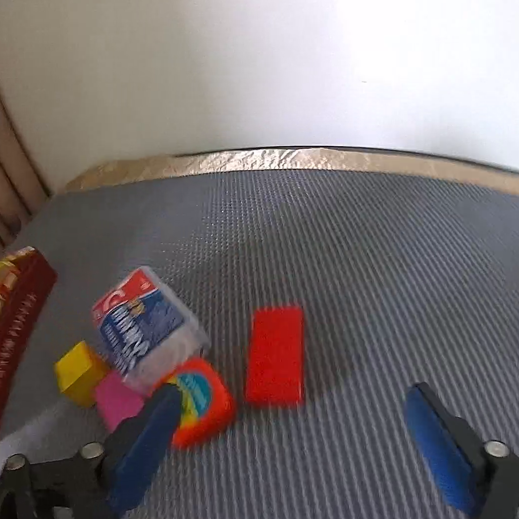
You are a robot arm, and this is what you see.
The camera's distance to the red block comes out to 17.0 cm.
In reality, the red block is 3.2 cm wide.
